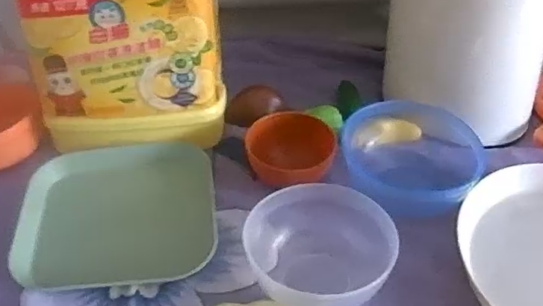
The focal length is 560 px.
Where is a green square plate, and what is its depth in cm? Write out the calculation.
Pixel: (116, 213)
Opposite edges: (15, 228), (216, 215)
Size in pixels = √((216 - 15)² + (228 - 215)²) = 201 px
Physical size ≈ 14.7 cm
Distance from the camera = focal length × physical size / size in pixels = 560 × 14.7 / 201 = 41.0 cm
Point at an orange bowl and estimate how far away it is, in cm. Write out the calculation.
Pixel: (290, 146)
Opposite edges: (245, 151), (338, 144)
Size in pixels = √((338 - 245)² + (151 - 144)²) = 93 px
Physical size ≈ 6.9 cm
Distance from the camera = focal length × physical size / size in pixels = 560 × 6.9 / 93 = 41.5 cm
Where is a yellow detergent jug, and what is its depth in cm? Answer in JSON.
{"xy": [120, 11], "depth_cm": 36.3}
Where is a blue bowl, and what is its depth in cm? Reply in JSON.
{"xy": [413, 157], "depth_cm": 42.4}
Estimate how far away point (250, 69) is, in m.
0.530
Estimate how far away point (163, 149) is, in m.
0.437
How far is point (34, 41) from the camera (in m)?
0.387
